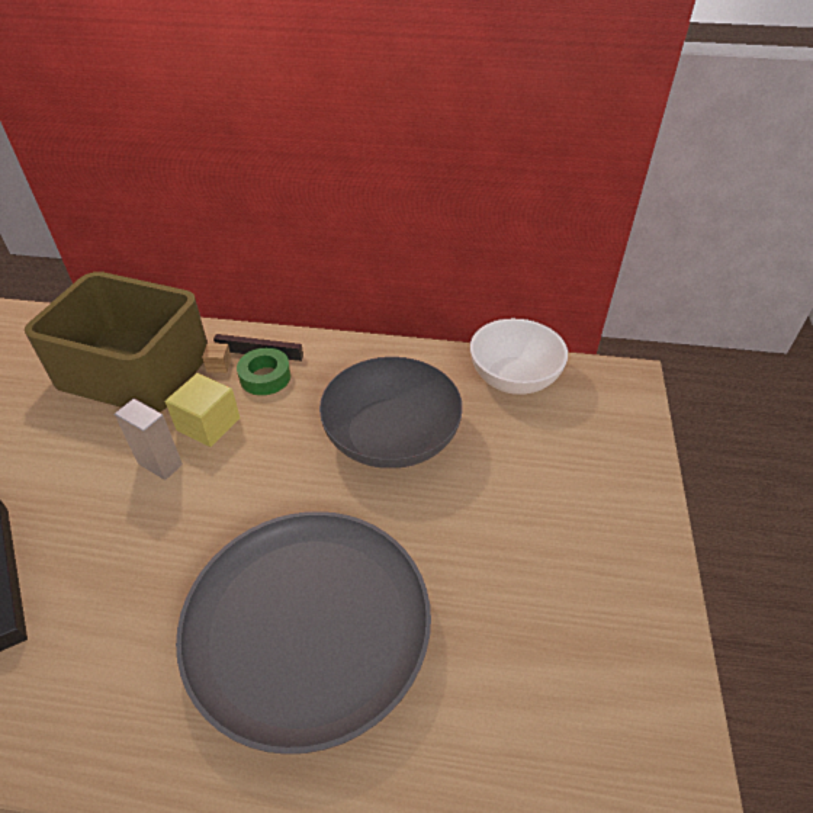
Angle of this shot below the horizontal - 46 degrees
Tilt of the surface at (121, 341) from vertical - 90 degrees
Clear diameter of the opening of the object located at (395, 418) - 13.7 cm
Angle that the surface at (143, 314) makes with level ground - 90 degrees
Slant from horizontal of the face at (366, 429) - 0 degrees
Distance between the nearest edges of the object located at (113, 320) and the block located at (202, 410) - 3.2 cm
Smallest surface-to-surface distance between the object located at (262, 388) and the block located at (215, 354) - 1.6 cm
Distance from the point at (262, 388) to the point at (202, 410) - 8.4 cm
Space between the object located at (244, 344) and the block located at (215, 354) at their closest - 1.0 cm
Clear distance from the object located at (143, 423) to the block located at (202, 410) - 2.8 cm
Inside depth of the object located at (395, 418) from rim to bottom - 3.6 cm
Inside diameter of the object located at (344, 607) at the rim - 18.7 cm
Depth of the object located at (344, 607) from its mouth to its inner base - 1.6 cm
